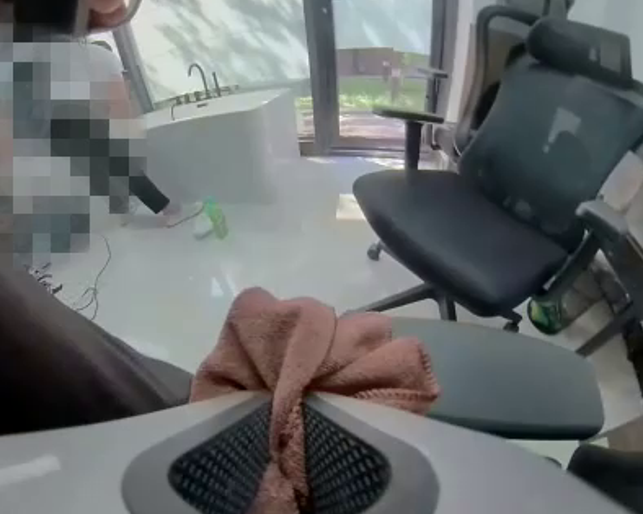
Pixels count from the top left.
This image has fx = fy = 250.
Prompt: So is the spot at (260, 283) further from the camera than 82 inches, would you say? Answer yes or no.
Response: No

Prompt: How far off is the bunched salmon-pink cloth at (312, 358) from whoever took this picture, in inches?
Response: Roughly 4.2 inches

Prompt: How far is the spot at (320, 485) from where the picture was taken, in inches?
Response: Roughly 3.1 inches

